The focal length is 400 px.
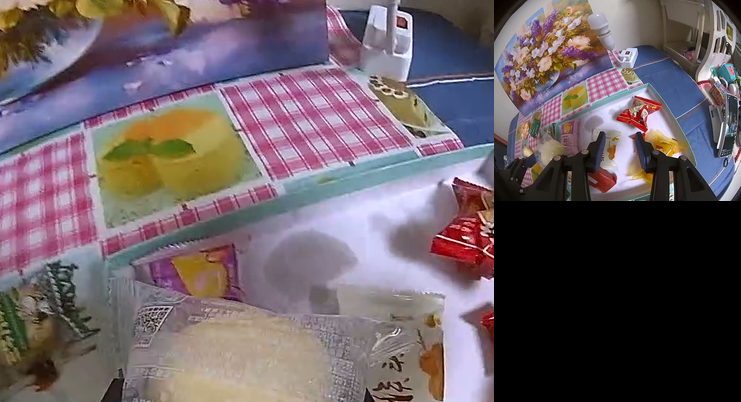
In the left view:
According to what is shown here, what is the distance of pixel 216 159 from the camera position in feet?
0.97

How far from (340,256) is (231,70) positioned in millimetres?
206

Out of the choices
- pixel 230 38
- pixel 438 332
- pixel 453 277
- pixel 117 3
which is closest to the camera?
pixel 438 332

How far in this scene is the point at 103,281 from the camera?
23.5 centimetres

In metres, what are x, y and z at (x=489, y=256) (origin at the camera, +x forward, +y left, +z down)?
(0.201, -0.143, 0.026)

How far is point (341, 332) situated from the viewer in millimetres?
117

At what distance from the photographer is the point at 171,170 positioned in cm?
29.0

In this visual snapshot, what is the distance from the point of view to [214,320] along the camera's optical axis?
0.391ft

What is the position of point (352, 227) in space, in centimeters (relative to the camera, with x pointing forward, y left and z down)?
(25.0, -6.8, 1.6)

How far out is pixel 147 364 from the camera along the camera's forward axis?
0.10m

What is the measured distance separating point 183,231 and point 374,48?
10.30 inches

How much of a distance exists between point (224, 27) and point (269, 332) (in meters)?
0.29

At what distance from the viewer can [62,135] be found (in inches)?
12.91

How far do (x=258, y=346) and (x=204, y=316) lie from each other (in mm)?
21

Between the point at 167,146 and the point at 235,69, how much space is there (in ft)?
0.34

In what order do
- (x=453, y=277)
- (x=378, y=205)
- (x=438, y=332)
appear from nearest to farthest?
(x=438, y=332) → (x=453, y=277) → (x=378, y=205)

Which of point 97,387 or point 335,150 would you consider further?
point 335,150

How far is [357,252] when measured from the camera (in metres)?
0.24

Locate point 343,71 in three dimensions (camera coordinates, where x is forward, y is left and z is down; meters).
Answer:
(0.369, -0.093, -0.130)

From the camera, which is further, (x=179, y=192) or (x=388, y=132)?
(x=388, y=132)

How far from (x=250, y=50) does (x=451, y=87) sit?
203mm

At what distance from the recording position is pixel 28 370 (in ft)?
0.65

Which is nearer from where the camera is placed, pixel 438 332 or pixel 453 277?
pixel 438 332
